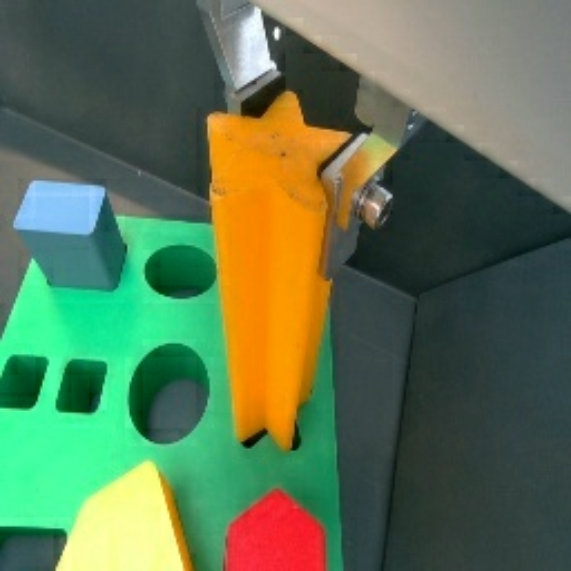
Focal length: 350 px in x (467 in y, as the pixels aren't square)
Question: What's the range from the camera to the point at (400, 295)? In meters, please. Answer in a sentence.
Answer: Measured from the camera, the point at (400, 295) is 0.341 meters away.

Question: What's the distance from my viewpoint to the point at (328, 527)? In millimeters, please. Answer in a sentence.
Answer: The distance from the camera to the point at (328, 527) is 202 millimeters.

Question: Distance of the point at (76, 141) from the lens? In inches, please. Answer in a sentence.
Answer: The point at (76, 141) sits 15.2 inches from the camera.

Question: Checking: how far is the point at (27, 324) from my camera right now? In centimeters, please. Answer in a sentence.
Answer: The point at (27, 324) lies at roughly 24.1 centimeters from the camera.

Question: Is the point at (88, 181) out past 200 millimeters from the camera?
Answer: yes

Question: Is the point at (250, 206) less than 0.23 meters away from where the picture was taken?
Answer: yes

